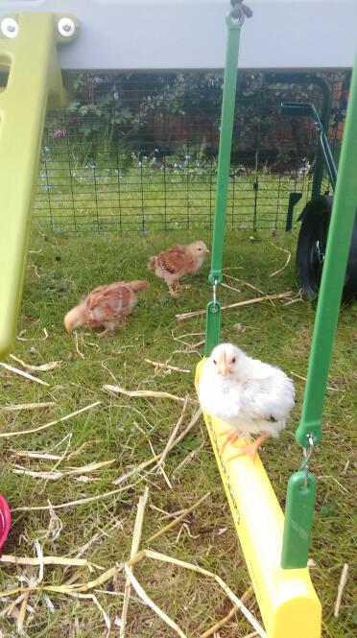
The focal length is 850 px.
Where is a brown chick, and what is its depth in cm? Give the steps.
Pixel: (106, 306)
Endpoints: (65, 327), (148, 284)
Apparent size = √((148 − 65)² + (327 − 284)²) = 93 px
Real size ≈ 16.0 cm
Distance = focal length × real size ÷ apparent size = 850 × 16.0 ÷ 93 = 146.2 cm
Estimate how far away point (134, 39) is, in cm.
114.4
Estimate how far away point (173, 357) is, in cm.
138.7
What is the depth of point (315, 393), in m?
0.75
